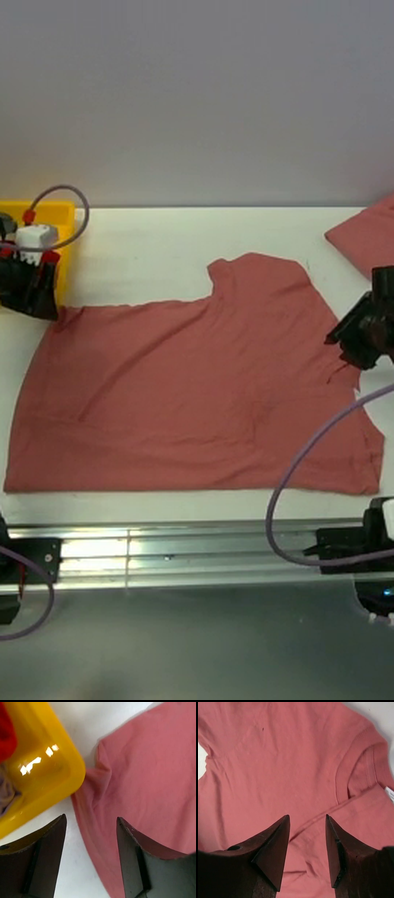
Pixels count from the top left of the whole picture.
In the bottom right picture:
gripper advance needed to reach the shirt near (x=273, y=755):
135 millimetres
L/R of the shirt near (x=273, y=755) w.r.t. gripper:
left
